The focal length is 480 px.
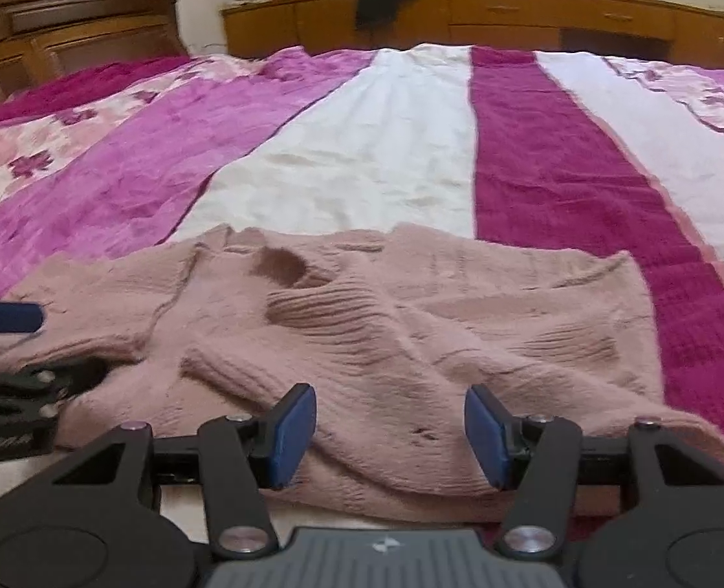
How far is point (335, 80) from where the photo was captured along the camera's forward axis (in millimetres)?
1031

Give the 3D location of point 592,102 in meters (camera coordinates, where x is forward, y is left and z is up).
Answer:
(0.687, -0.377, 0.315)

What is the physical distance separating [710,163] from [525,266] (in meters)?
0.337

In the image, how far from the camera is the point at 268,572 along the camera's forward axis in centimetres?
5.1

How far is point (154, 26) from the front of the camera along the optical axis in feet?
5.075

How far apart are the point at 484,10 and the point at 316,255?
7.239 feet

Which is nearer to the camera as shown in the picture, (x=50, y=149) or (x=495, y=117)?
(x=495, y=117)

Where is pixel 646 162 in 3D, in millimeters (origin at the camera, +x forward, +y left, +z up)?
(452, -312, 145)

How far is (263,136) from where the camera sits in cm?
65.4

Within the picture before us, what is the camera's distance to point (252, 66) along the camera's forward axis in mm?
1383

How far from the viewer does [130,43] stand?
1.417 meters

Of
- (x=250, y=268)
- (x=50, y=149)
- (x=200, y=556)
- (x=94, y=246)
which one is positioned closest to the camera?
(x=200, y=556)

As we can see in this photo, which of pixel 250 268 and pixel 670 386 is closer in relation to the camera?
pixel 670 386

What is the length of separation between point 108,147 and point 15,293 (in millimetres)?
404

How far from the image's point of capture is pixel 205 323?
25.5 cm

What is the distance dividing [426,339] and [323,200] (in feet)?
0.873

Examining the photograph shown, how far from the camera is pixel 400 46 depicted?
82.41 inches

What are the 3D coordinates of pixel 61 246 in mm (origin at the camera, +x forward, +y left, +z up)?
(432, 314, 47)

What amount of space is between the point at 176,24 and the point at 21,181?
1437mm

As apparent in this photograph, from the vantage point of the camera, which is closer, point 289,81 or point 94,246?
point 94,246

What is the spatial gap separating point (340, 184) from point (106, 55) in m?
1.353

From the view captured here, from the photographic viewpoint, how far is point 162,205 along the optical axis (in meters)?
0.498

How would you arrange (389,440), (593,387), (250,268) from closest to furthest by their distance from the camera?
(593,387) < (389,440) < (250,268)
